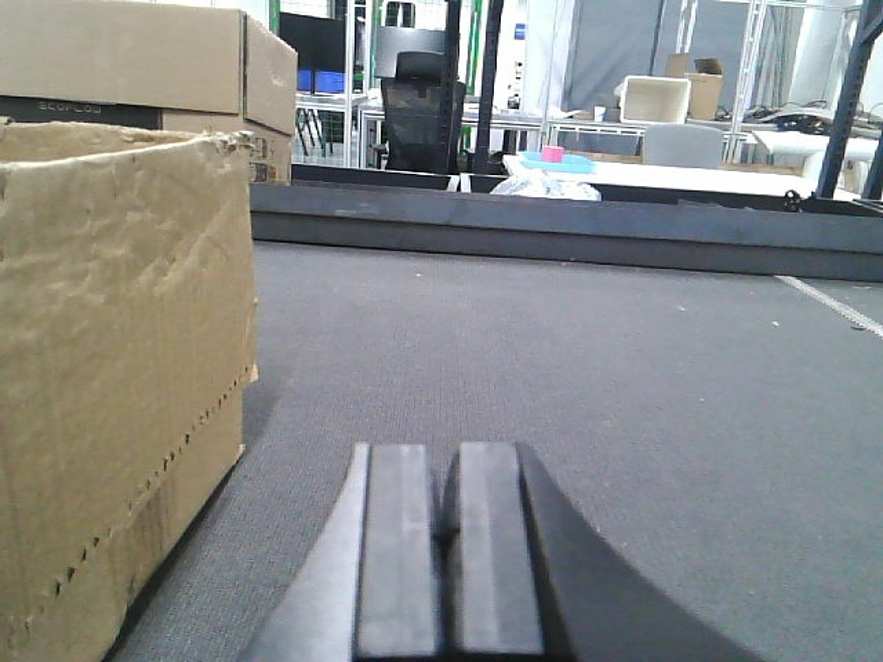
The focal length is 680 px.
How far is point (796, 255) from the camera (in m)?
0.993
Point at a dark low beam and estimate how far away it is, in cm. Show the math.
Position in the image: (580, 228)
Edges: (565, 259), (569, 201)
Span in pixels = sqrt((569 - 565)**2 + (259 - 201)**2) = 58 px
Real span ~ 8.3 cm
Distance = focal length * real span / span in pixels = 680 * 8.3 / 58 = 97.3 cm
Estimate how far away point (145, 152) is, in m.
0.270
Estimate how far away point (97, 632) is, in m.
0.264
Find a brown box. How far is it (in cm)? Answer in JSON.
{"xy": [117, 359], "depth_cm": 26.0}
